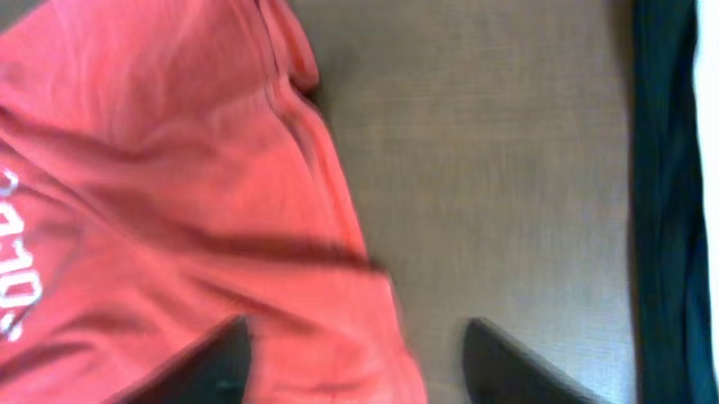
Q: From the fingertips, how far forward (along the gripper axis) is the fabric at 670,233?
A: Around 7.9 cm to go.
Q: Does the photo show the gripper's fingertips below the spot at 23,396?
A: No.
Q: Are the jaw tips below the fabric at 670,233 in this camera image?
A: Yes.
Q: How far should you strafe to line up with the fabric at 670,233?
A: 14.9 cm to the right.
